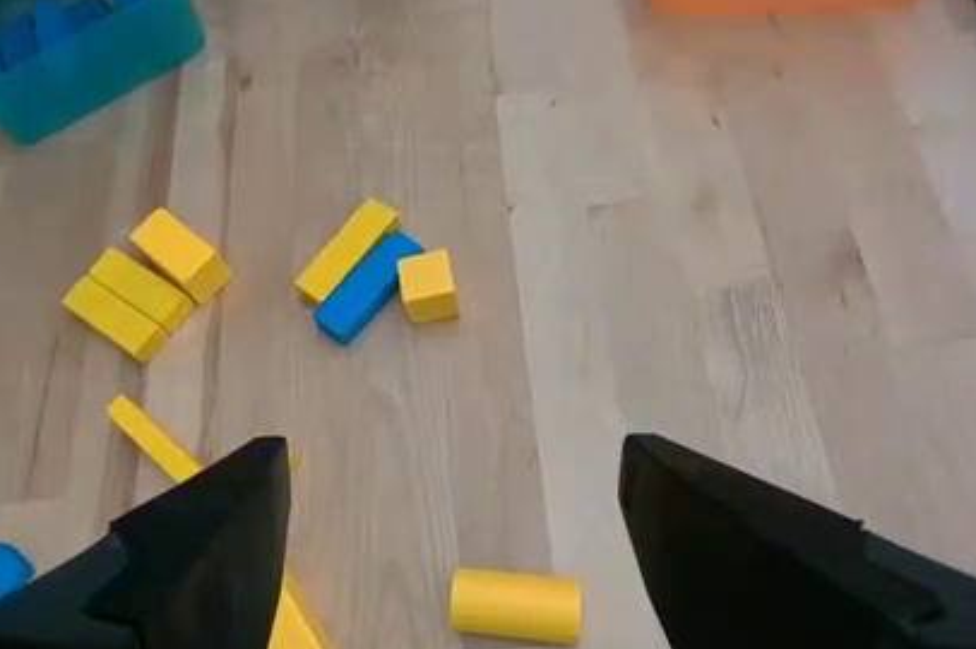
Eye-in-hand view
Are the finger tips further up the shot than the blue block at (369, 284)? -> No.
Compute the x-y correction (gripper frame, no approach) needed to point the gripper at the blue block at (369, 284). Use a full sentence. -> To center the blue block at (369, 284) on the tool axis, the gripper moves 2.1 cm left and 8.0 cm down.
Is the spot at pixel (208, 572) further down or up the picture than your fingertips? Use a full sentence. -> The spot at pixel (208, 572) is further down in the picture.
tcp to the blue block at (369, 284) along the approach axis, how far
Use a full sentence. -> Measured along the approach axis, the fingertips are short of the blue block at (369, 284) by 35.2 cm.
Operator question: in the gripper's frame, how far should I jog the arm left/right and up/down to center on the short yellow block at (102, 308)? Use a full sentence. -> In the tool frame, pointing the fingers straight at the short yellow block at (102, 308) calls for a shift of 19.4 cm left and 10.4 cm down.
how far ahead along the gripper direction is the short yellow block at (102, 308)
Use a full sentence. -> Ignoring sideways offset, the short yellow block at (102, 308) is ahead of the fingertips along the approach axis by 37.8 cm.
